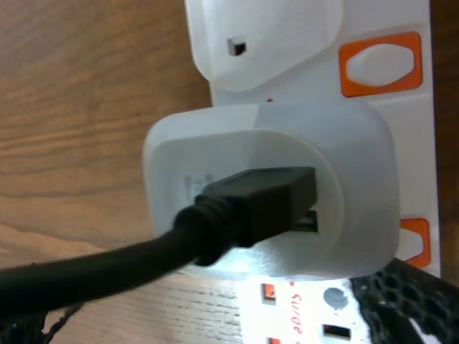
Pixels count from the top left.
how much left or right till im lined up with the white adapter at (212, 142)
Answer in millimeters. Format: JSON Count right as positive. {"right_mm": 6}
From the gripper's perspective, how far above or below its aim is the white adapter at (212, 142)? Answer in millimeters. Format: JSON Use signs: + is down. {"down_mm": -44}
